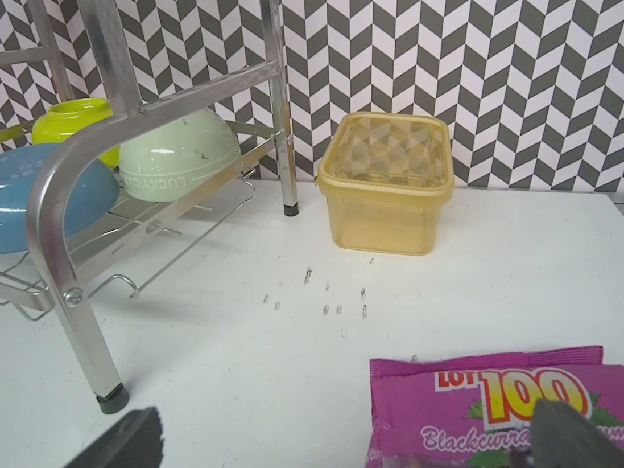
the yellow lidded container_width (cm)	10.8
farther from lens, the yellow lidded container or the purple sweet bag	yellow lidded container
